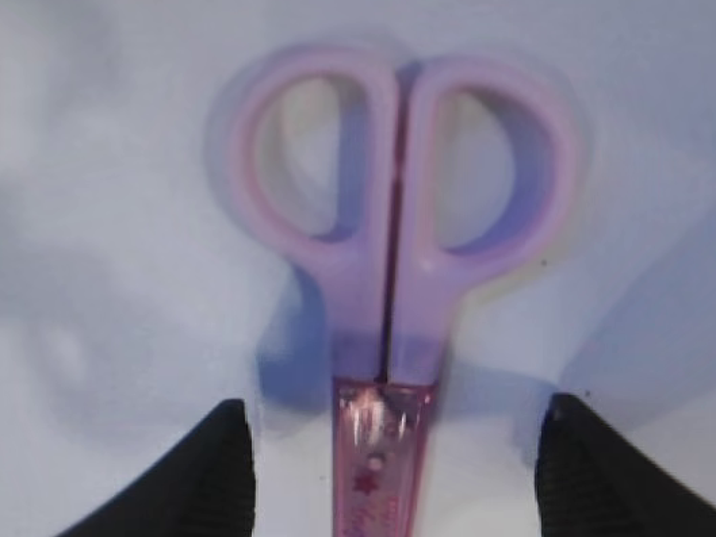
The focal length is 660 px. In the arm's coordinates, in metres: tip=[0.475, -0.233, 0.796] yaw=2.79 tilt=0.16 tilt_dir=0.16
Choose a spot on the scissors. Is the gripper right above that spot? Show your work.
Scissors: pixel (390, 284)
Where the gripper would land: (391, 416)
Offset right in the picture ≈ 0.000 m
Offset up in the picture ≈ 0.027 m
Picture right, in the arm's axes = (cos(yaw), sin(yaw)) = (cos(2.79), sin(2.79)) = (-0.939, 0.344)
Picture up, in the arm's axes = (-sin(yaw), cos(yaw)) = (-0.344, -0.939)
Move = offset right × picture right + offset up × picture up = 0.000 × (-0.939, 0.344) + 0.027 × (-0.344, -0.939) = (-0.009, -0.025) m
New position = tip + move = (0.475, -0.233) + (-0.009, -0.025) = (0.466, -0.258) m
Length of the move = √((-0.009)² + (-0.025)²) = 0.027 m
Lined up (within 0.02 m)? 0.027 ≥ 0.02, so no
